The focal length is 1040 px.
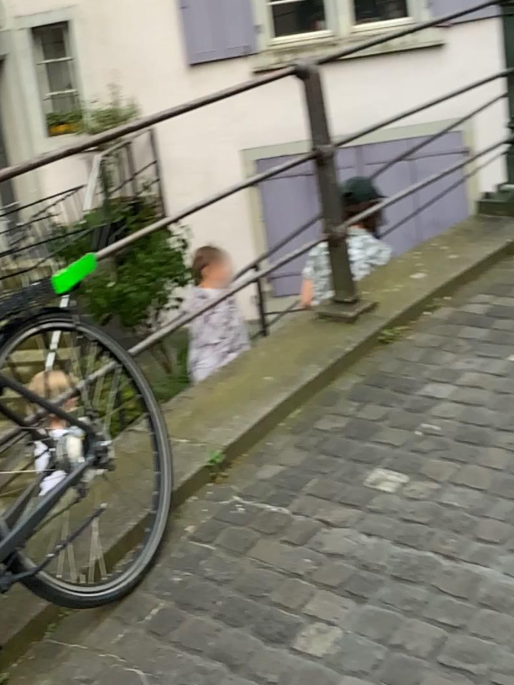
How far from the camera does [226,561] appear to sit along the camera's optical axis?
257cm

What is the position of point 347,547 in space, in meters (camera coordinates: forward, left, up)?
(2.57, -0.21, -0.49)

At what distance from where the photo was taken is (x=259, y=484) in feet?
9.44

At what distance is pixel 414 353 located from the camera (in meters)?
3.54

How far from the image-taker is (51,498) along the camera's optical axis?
7.79 ft

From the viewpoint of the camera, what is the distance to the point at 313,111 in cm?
359

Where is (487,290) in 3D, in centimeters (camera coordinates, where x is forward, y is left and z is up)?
(396, -86, 20)

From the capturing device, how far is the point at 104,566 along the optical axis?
2568 mm

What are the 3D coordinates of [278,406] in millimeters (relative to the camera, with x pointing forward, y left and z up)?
(3271, -67, -196)

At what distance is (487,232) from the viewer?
14.8 ft

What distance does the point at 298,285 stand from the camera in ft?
14.4

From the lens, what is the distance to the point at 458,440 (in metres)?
2.98

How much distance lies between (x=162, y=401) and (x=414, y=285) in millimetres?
1223
